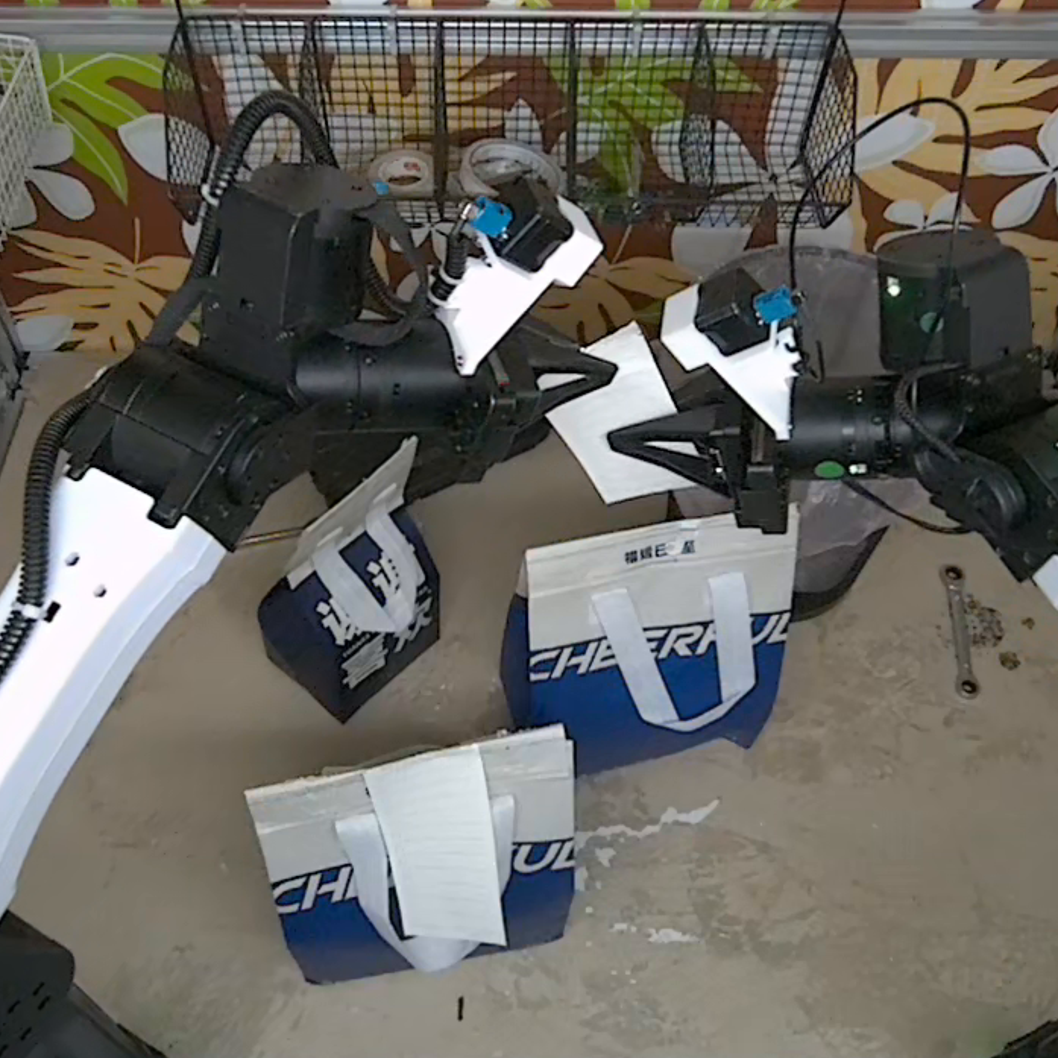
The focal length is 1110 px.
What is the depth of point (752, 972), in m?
0.838
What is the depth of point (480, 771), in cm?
66.9
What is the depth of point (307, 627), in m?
0.861
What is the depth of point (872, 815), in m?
0.917
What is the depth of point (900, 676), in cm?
99.1
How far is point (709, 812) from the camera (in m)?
0.918
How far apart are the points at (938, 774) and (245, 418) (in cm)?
73.4
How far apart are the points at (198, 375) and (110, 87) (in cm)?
64.4
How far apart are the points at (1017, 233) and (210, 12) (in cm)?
82.0
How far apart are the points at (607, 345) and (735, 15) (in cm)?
49.7
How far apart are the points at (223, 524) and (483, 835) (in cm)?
30.6
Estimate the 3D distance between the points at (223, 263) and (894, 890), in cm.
72.0
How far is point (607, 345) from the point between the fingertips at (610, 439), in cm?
7.5
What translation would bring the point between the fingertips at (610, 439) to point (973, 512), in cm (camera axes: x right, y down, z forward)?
15.3, 3.8, -13.8
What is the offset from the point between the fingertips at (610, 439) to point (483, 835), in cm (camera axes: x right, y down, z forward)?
-7.5, 24.1, 2.1
